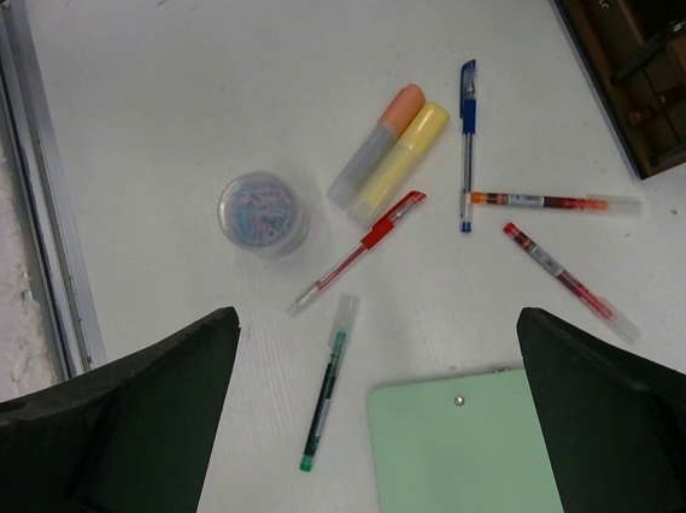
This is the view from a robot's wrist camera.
An arrow in the image starts at the blue pen at (469,69) and ends at the green pen at (349,302). Ignoring vertical movement, which way does it point, left or right?
(a) left
(b) right
a
Starting from the centre of the picture, which direction leads away from the blue pen at (469,69), right or left?
(a) left
(b) right
a
